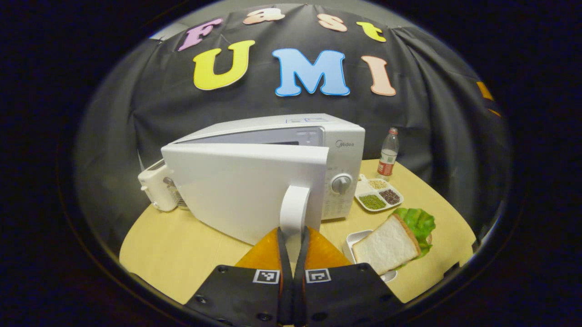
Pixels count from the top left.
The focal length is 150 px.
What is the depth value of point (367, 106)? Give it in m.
From the lens, point (367, 106) is about 0.606 m away.

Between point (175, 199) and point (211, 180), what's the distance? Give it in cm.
The real-world distance between point (175, 199) and point (211, 180) is approximately 39.9 cm.

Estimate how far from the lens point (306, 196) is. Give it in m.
In camera coordinates, point (306, 196) has a depth of 0.130 m.

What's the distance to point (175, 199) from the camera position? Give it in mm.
Along the camera's viewing axis, point (175, 199) is 399 mm out.

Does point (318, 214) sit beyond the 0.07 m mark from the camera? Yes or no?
yes

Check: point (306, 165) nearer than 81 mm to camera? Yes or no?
no

